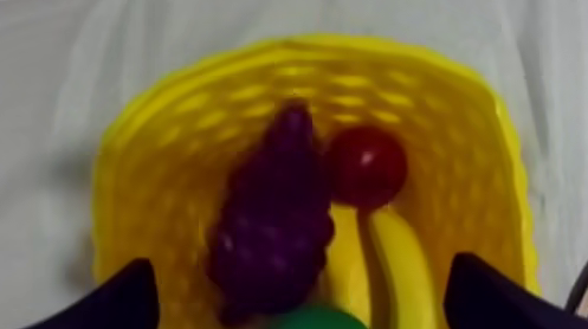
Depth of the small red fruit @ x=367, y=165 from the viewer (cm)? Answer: 26.6
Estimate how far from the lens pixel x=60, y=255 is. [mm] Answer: 315
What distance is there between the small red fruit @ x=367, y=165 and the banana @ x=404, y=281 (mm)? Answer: 72
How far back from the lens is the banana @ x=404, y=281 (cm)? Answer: 25.9
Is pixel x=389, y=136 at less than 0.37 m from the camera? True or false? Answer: true
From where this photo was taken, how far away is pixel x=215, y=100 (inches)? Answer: 9.1
